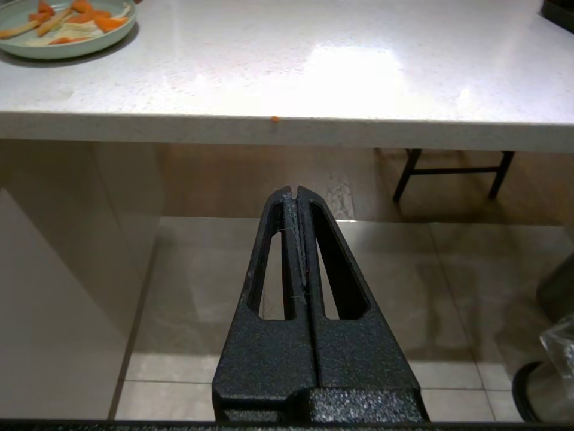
The spot at pixel (x=481, y=196) and the spot at pixel (x=328, y=64): which one is nearer to the camera?
[a] the spot at pixel (x=328, y=64) [b] the spot at pixel (x=481, y=196)
Answer: a
Compute the depth of the spot at pixel (x=44, y=104) in camera coordinates.
[a] 0.43 meters [b] 0.08 meters [c] 0.24 meters [d] 0.14 meters
Answer: a
the depth at the spot at pixel (x=231, y=299)?
[a] 0.80 meters [b] 0.31 meters [c] 0.50 meters [d] 1.28 meters
Answer: d
For the spot at pixel (x=368, y=152) and the spot at pixel (x=22, y=26), how much farther from the camera is the first?
[a] 1.34 meters [b] 0.67 meters [c] 2.65 meters
Answer: a
I'd like the distance from the camera to the spot at pixel (x=202, y=295).
[a] 5.17 meters [b] 2.58 meters [c] 1.29 meters [d] 10.37 meters
Answer: c
Distance from the spot at pixel (x=202, y=295) to the spot at pixel (x=368, y=152)?
[a] 1.78 meters [b] 1.05 meters
Answer: b
